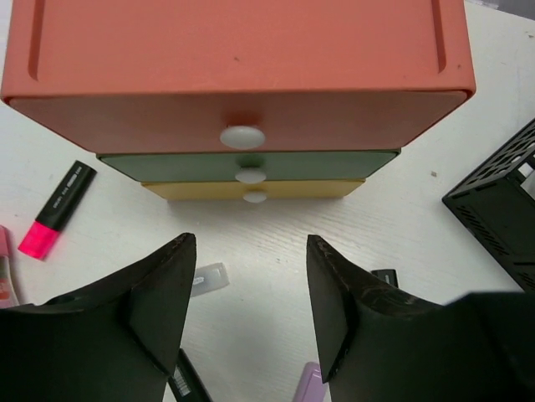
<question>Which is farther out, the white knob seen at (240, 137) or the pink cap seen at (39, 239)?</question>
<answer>the pink cap</answer>
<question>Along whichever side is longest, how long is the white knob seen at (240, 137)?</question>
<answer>approximately 2.1 centimeters</answer>
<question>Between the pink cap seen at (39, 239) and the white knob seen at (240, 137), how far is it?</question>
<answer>approximately 27.8 centimeters</answer>
